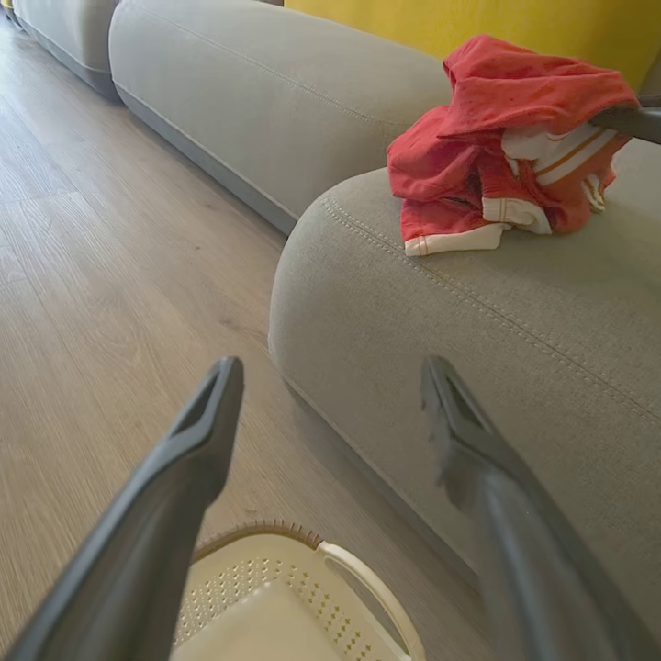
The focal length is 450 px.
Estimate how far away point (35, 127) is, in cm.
129.8
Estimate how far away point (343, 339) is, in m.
0.442
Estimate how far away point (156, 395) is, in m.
0.644
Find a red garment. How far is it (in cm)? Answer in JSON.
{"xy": [512, 129], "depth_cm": 32.3}
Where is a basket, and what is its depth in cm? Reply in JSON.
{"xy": [271, 607], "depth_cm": 41.2}
